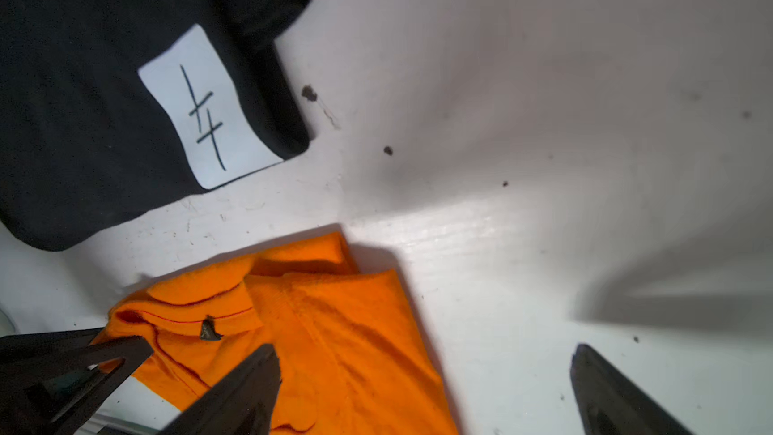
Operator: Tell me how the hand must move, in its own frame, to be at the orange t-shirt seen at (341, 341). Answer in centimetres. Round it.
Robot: left 4 centimetres, down 3 centimetres, forward 3 centimetres
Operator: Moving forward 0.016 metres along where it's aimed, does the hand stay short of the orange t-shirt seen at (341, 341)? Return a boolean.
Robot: true
